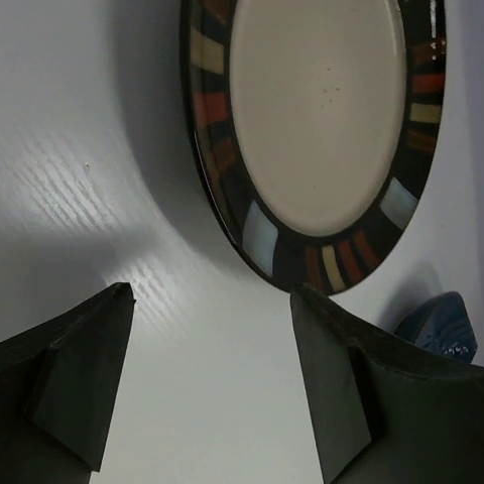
how much left or right till im lined up with the striped-rim plate @ (319, 112)
Give it in inches. -> Right 2.2 inches.
How much approach distance remains between the fingertips and the striped-rim plate @ (319, 112) in inches? -> About 4.1 inches.
